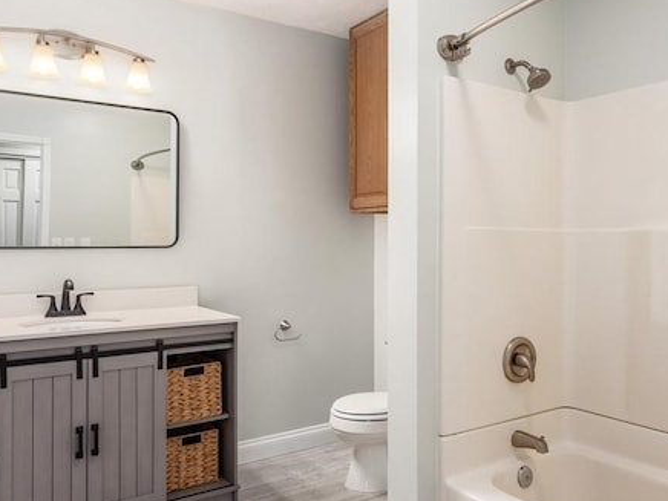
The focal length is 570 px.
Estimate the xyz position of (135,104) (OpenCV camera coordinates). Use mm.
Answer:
(-1027, -756, 2991)

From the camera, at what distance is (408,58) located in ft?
5.49

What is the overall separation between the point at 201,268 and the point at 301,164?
89 centimetres

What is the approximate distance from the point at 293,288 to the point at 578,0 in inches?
85.9

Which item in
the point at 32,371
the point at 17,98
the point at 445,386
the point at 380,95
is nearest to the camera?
the point at 445,386

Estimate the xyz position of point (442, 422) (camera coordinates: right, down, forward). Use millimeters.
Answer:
(326, 516, 1684)

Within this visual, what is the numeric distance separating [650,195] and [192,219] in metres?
2.26

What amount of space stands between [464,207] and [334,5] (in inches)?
75.3

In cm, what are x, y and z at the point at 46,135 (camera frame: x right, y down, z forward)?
(-137, -55, 278)

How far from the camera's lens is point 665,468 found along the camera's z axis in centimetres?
176

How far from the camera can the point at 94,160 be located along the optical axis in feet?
9.49

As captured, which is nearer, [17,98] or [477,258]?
[477,258]

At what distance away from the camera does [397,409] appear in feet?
5.66

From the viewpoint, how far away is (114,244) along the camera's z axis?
9.61 ft

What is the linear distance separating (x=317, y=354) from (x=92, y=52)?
210 centimetres

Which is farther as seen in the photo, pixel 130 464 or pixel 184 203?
pixel 184 203

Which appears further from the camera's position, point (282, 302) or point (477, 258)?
point (282, 302)

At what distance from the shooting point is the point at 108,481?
7.79ft

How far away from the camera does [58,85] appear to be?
281cm

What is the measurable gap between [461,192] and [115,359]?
159 centimetres

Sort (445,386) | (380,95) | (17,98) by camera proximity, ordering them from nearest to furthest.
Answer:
(445,386) → (17,98) → (380,95)

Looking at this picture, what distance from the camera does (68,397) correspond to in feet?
7.52

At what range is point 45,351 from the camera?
2.26 metres
